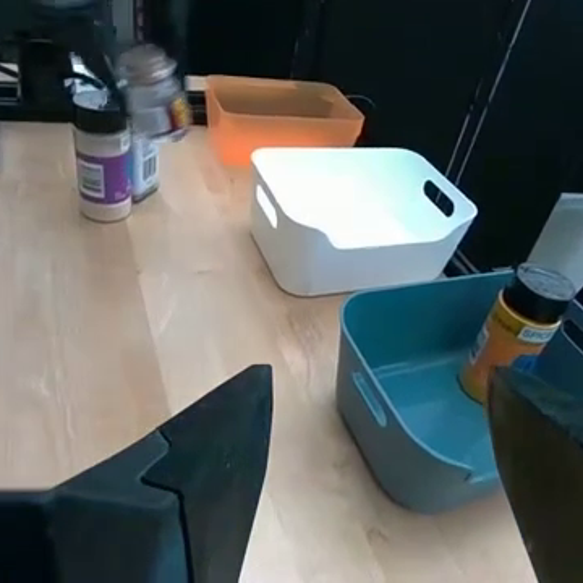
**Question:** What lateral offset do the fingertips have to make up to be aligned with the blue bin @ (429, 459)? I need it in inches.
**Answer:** To line the gripper up with the blue bin @ (429, 459), it needs to move 1.7 in right.

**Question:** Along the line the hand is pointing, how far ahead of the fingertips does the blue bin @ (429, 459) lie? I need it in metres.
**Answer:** Measured along the approach axis, the fingertips are short of the blue bin @ (429, 459) by 0.139 m.

